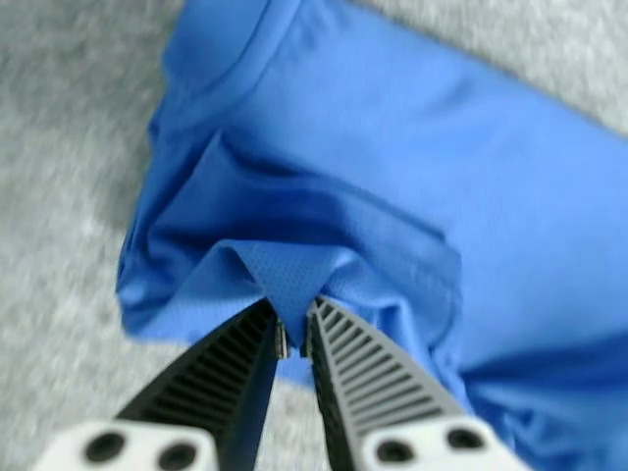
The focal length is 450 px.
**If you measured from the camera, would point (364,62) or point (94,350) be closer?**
point (364,62)

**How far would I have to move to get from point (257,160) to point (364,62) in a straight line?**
~4.7 cm

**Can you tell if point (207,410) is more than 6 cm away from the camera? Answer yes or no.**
yes

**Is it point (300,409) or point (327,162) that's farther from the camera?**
point (300,409)

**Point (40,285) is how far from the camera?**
~16.5 cm

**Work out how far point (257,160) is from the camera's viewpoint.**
~15.1 cm

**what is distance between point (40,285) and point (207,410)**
~11.5 cm

